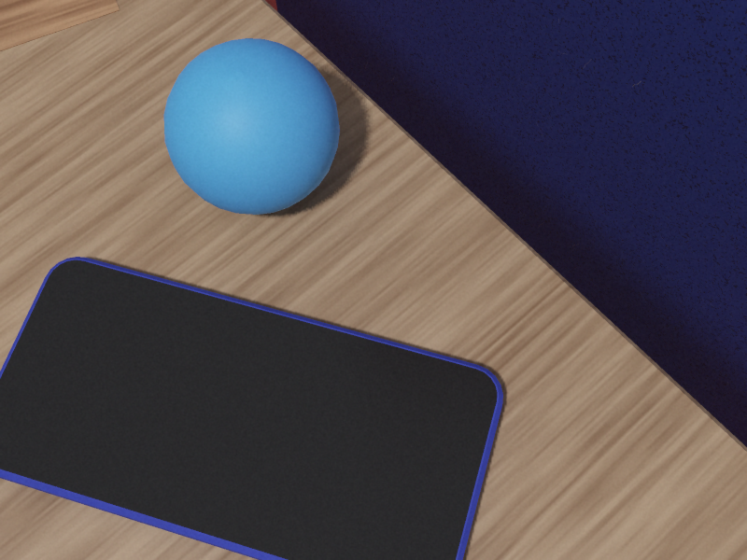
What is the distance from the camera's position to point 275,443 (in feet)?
0.94

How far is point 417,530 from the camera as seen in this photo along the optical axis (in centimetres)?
27.4

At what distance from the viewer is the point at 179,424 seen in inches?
11.37

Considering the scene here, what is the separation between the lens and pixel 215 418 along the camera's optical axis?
0.948 feet

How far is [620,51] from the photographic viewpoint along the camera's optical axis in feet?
2.06

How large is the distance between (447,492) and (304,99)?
12.6cm

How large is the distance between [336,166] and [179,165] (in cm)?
6.1

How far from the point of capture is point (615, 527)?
0.28 metres

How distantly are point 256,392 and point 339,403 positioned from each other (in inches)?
1.03

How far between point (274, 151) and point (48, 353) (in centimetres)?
9.8

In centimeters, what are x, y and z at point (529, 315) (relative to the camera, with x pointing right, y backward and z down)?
(5.1, -30.8, 1.1)

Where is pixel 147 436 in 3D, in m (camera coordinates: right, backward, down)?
(-0.069, -0.288, 0.048)

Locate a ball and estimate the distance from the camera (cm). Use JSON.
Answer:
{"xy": [251, 126], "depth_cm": 27.9}

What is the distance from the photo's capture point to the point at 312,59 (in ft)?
1.15

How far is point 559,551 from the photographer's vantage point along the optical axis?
27.8 centimetres

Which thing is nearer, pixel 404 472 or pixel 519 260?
pixel 404 472

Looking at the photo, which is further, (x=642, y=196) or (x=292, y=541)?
(x=642, y=196)
